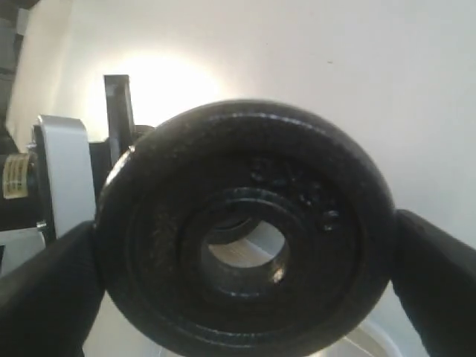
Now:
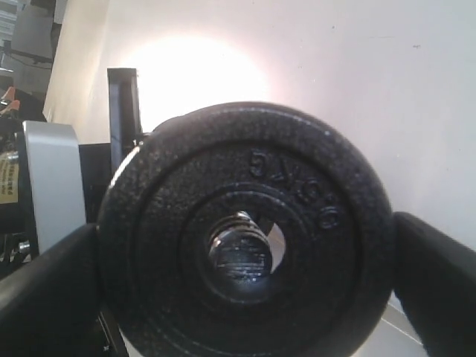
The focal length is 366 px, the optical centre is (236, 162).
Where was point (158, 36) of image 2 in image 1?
[117, 49]
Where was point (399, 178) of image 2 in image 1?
hidden
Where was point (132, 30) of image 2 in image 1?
[94, 42]
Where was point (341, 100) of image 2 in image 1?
hidden
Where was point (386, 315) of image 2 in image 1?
hidden
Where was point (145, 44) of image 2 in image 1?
[105, 57]
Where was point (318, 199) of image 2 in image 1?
moved
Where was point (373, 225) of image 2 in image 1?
moved
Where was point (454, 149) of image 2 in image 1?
hidden
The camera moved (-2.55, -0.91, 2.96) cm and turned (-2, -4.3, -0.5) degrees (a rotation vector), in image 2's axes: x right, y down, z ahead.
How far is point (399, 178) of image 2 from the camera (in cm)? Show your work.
Same point in image 1: hidden, so can't triangulate
Estimated depth ≈ 21.4 cm
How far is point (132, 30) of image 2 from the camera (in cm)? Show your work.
Same point in image 1: (94, 42)
Lens distortion: small
Without the rotation = (94, 42) rotated by (2, 4.3, 0.5) degrees = (124, 30)
Parallax in x = 124 − 132 = -8 px, too small to triangulate
Estimated depth ≈ 79.1 cm
